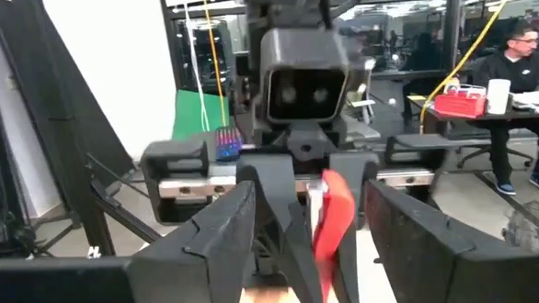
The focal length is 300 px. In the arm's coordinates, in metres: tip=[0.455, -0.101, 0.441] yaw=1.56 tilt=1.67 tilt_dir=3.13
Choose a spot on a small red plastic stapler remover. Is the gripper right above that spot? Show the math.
Small red plastic stapler remover: pixel (338, 207)
Spot straight below the gripper: (317, 282)
Error right in the image: about 0.011 m
Error up in the image: about 0.012 m
Image right, in the arm's axes = (cos(yaw), sin(yaw)) = (cos(1.56), sin(1.56)) = (0.011, 1.000)
Image up, in the arm's axes = (-sin(yaw), cos(yaw)) = (-1.000, 0.011)
Move = error right * image right + error up * image up = 0.011 * (0.011, 1.000) + 0.012 * (-1.000, 0.011) = (-0.012, 0.011) m
Target = tip + move = (0.455, -0.101) + (-0.012, 0.011) = (0.443, -0.090) m
Distance to move = sqrt((-0.012)^2 + 0.011^2) = 0.016 m
Lined up (within 0.02 m)? 0.016 < 0.02, so yes
